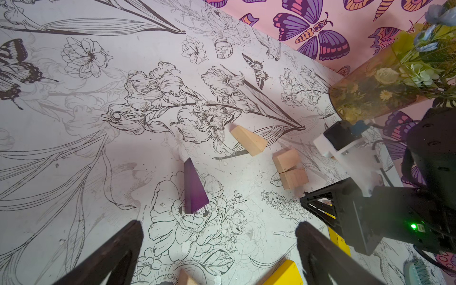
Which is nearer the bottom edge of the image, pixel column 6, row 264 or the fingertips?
Pixel column 6, row 264 is closer to the bottom edge than the fingertips.
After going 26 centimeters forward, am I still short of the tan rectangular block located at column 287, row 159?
no
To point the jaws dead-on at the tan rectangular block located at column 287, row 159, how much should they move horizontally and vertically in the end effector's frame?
In the gripper's frame, pointing the fingers straight at the tan rectangular block located at column 287, row 159 calls for a shift of 13.0 centimeters right and 8.5 centimeters down.
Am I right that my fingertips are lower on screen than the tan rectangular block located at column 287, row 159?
Yes.
